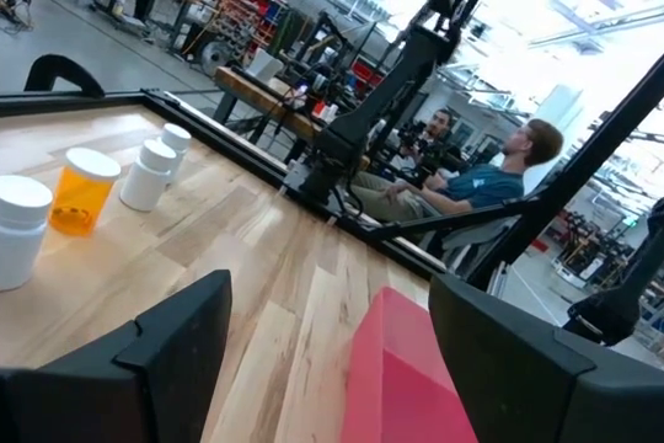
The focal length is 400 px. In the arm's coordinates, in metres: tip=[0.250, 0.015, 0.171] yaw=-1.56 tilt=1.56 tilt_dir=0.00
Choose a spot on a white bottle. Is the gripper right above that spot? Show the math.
White bottle: at (9, 229)
Where the gripper would land: below the picture
Error right in the picture: about -0.150 m
Error up in the picture: about 0.133 m
Picture right, in the arm's axes = (cos(yaw), sin(yaw)) = (cos(-1.56), sin(-1.56)) = (0.011, -1.000)
Picture up, in the arm's axes = (-sin(yaw), cos(yaw)) = (1.000, 0.011)
Move = error right * picture right + error up * picture up = -0.150 * (0.011, -1.000) + 0.133 * (1.000, 0.011) = (0.131, 0.151) m
New position = tip + move = (0.250, 0.015) + (0.131, 0.151) = (0.381, 0.166) m
Distance to move = sqrt(0.131^2 + 0.151^2) = 0.200 m
Lined up (within 0.02 m)? 0.200 >= 0.02, so no
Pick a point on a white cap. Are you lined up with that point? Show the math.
White cap: at (94, 165)
Where the gripper would land: below the picture
Error right in the picture: about -0.152 m
Error up in the picture: about 0.236 m
Picture right, in the arm's axes = (cos(yaw), sin(yaw)) = (cos(-1.56), sin(-1.56)) = (0.011, -1.000)
Picture up, in the arm's axes = (-sin(yaw), cos(yaw)) = (1.000, 0.011)
Move = error right * picture right + error up * picture up = -0.152 * (0.011, -1.000) + 0.236 * (1.000, 0.011) = (0.234, 0.155) m
New position = tip + move = (0.250, 0.015) + (0.234, 0.155) = (0.484, 0.170) m
Distance to move = sqrt(0.234^2 + 0.155^2) = 0.281 m
Lined up (within 0.02 m)? 0.281 >= 0.02, so no
